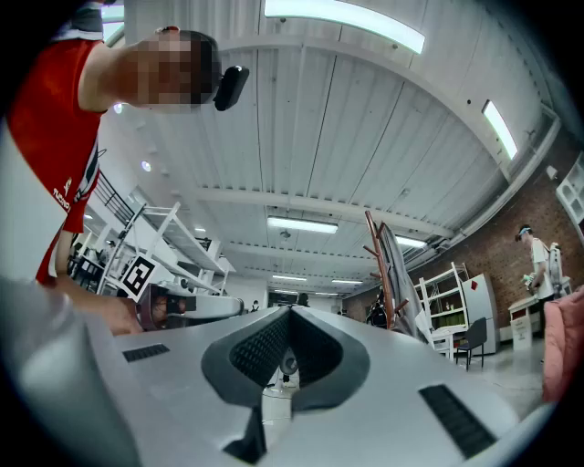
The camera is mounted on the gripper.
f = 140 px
Tell me the distance from the viewpoint to the spot at pixel column 252, row 260. In meters, please. Roughly is fine. -> It's 4.3m away.
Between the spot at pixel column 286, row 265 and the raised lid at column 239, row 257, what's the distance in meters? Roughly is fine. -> I can't spot any raised lid.
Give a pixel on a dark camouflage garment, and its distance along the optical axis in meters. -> The camera can't see the dark camouflage garment from here.
Give a pixel on any garment, and its distance along the optical axis in meters. -> column 401, row 273, 0.5m
